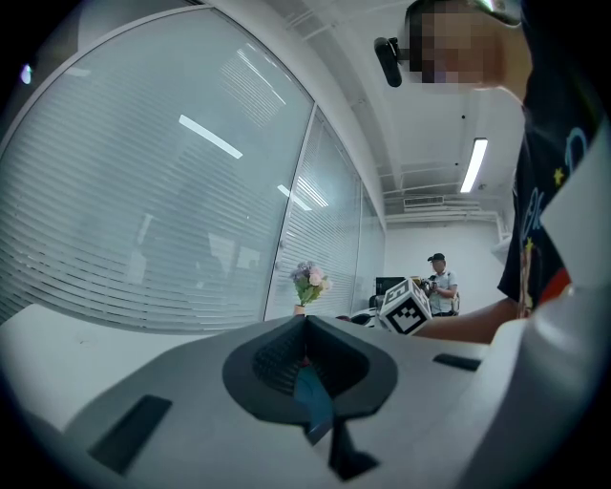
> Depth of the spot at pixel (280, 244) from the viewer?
About 0.63 meters.
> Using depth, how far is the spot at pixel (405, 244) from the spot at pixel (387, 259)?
About 0.59 meters.
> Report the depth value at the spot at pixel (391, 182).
About 3.00 meters.
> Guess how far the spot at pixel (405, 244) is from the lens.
About 3.21 meters.
